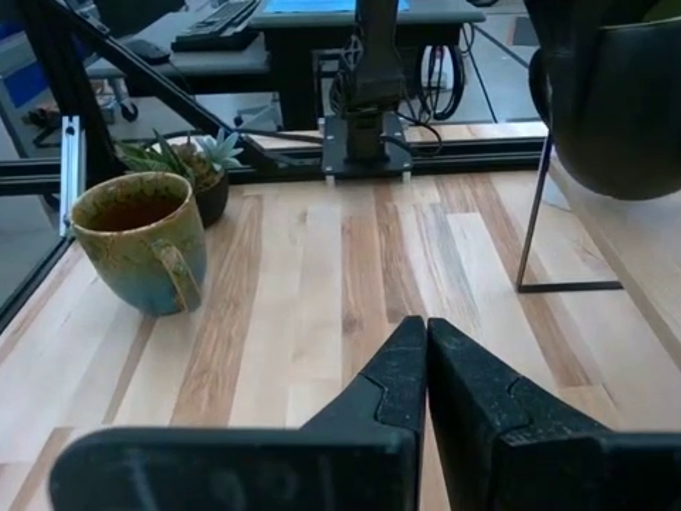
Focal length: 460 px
1. How far does the spot at pixel 81,230 lie from the point of view of this shot? Report lengths in centimetres.
40.7 cm
2. Camera-to-spot at pixel 634,324 range? Report lengths in centimetres.
41.9 cm
3. Next, the distance between the spot at pixel 16,173 and the spot at pixel 634,324. Report lengths in centimetres.
88.9 cm
4. Depth estimate for the spot at pixel 16,173, please. Report lengths in centimetres.
77.1 cm
5. Length of the straight line joining the spot at pixel 260,364 and the spot at pixel 60,85? Report lengths in centimetres.
47.9 cm
6. Please report the distance between the lens and the spot at pixel 60,85. Report lengths in centimetres.
63.4 cm
